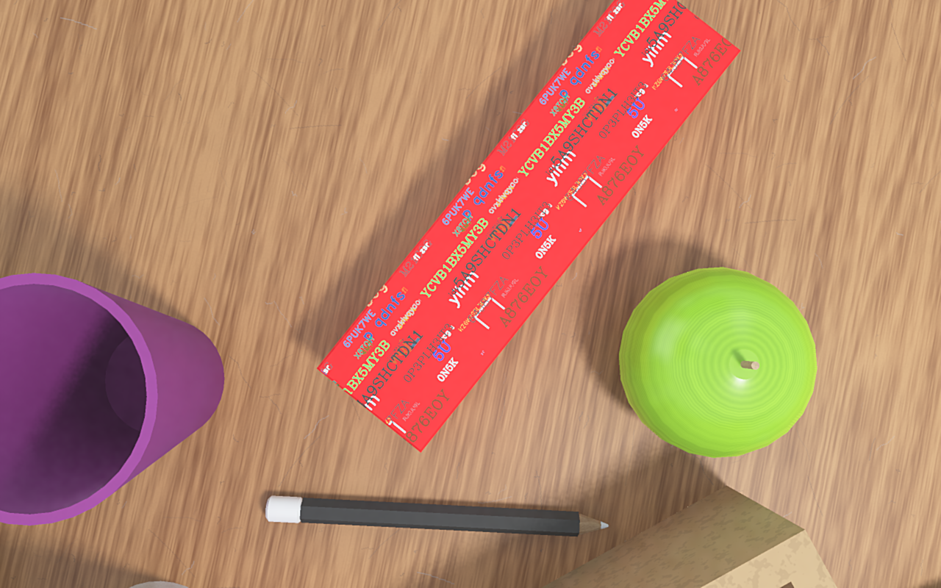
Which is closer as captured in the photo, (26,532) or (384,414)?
(384,414)

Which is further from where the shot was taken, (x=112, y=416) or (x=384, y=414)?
(x=112, y=416)

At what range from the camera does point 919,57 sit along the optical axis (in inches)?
13.23

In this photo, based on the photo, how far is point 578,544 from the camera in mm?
325

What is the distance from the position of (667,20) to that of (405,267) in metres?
0.132

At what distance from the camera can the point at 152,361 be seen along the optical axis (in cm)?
22.8

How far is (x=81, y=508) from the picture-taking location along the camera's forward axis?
22.5cm

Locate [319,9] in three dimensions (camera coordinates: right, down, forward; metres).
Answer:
(-0.062, -0.116, 0.335)

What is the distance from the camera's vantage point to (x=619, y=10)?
301 millimetres

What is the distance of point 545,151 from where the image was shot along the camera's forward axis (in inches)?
11.72

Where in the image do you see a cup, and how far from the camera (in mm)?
(91, 393), 312 mm

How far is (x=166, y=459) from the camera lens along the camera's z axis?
0.325 meters

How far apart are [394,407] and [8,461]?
0.400 ft

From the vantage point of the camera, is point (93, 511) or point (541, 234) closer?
point (541, 234)

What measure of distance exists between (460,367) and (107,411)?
140mm

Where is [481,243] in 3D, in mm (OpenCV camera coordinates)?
(4, -18, 296)

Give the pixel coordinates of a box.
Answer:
(526,214)

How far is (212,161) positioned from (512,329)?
0.141 meters

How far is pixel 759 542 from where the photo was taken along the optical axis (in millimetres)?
260
